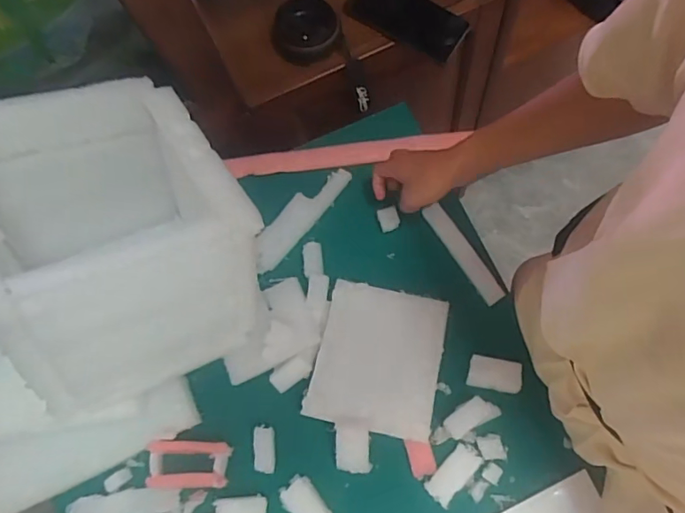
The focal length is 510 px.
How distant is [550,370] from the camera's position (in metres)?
0.516

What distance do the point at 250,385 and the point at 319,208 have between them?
0.794ft

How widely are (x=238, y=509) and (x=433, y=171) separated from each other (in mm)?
438

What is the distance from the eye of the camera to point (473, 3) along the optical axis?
0.701 m

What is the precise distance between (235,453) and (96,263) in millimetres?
321

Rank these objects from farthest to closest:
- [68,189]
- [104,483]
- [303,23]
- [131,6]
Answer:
[303,23]
[104,483]
[68,189]
[131,6]

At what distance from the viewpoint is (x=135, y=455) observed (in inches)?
25.28

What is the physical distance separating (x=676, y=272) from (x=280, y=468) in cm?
50.6

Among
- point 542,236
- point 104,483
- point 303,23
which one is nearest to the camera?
point 104,483

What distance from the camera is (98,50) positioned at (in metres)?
0.653

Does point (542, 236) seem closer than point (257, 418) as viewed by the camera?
No

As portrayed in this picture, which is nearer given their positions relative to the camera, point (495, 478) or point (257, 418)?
point (495, 478)

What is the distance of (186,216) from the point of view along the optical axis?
68.6 cm

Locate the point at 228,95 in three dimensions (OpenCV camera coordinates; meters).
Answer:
(-0.139, -0.202, 0.662)

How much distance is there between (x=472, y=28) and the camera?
72.2cm

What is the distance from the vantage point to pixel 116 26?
0.616 metres

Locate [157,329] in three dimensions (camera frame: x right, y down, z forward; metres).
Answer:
(-0.171, 0.069, 0.512)

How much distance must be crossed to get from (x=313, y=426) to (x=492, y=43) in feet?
2.034

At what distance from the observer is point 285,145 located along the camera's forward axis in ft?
2.443

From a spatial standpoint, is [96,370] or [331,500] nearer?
[96,370]

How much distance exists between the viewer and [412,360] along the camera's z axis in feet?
2.009

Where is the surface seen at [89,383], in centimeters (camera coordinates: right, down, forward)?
(-24.3, 12.4, 53.8)

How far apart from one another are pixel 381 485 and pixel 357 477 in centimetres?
3.1
